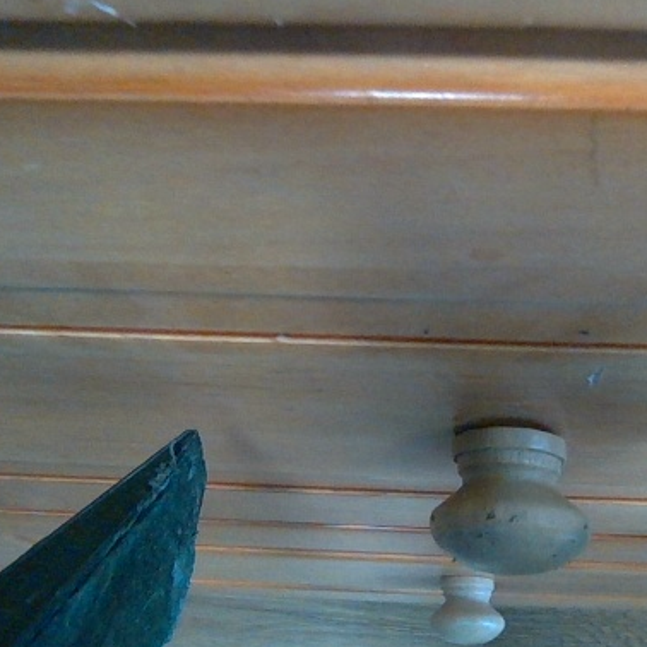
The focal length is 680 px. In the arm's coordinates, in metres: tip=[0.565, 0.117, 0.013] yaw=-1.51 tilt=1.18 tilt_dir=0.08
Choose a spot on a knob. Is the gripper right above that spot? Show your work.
Knob: at (507, 498)
Where the gripper would land: (469, 449)
Gap right in the image ≈ 0.006 m
Gap up in the image ≈ -0.007 m
Image right, in the arm's axes = (cos(yaw), sin(yaw)) = (cos(-1.51), sin(-1.51)) = (0.061, -0.998)
Image up, in the arm's axes = (-sin(yaw), cos(yaw)) = (0.998, 0.061)
Move = gap right · image right + gap up · image up = 0.006 · (0.061, -0.998) + (-0.007) · (0.998, 0.061) = (-0.007, -0.006) m
Target = tip + move = (0.565, 0.117) + (-0.007, -0.006) = (0.558, 0.111) m
Length of the move = √((-0.007)² + (-0.006)²) = 0.009 m
Lined up (within 0.02 m)? 0.009 < 0.02, so yes
